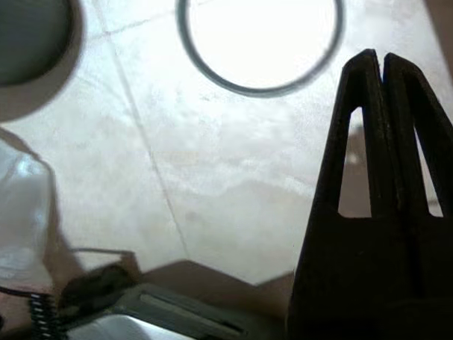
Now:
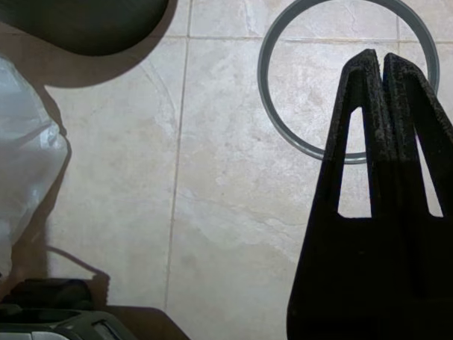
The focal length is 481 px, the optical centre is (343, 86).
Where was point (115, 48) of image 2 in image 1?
[43, 68]
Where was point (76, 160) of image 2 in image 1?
[60, 174]
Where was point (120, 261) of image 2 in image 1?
[136, 237]
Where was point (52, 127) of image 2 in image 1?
[25, 158]
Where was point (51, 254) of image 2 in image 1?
[77, 254]
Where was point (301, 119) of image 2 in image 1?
[236, 68]
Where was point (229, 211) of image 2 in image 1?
[208, 166]
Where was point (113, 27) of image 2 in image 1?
[34, 55]
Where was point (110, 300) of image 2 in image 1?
[143, 269]
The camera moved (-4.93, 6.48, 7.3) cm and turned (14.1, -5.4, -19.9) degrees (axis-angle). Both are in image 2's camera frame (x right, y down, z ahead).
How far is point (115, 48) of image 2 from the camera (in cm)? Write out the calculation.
In image 1: (43, 68)
Lens distortion: small
Corrected for the turn = (43, 68) rotated by (-14.1, 5.4, 19.9) degrees = (106, 94)
Disparity in y = 94 - 48 = 46 px
Pixels from centre = 94 - 86 = 8 px
Depth = (focal length * move down - pixels from centre * move ahead) / disparity = (481 * 6.48 - 8 * 7.3) / 46 = (3116.88 - 58.4) / 46 = 3058.48 / 46 = 66.5 cm
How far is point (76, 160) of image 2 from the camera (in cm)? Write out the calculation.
In image 1: (60, 174)
Lens distortion: small
Corrected for the turn = (60, 174) rotated by (-14.1, 5.4, 19.9) degrees = (72, 196)
Disparity in y = 196 - 160 = 36 px
Pixels from centre = 196 - 86 = 110 px
Depth = (focal length * move down - pixels from centre * move ahead) / disparity = (481 * 6.48 - 110 * 7.3) / 36 = (3116.88 - 803) / 36 = 2313.88 / 36 = 64.3 cm
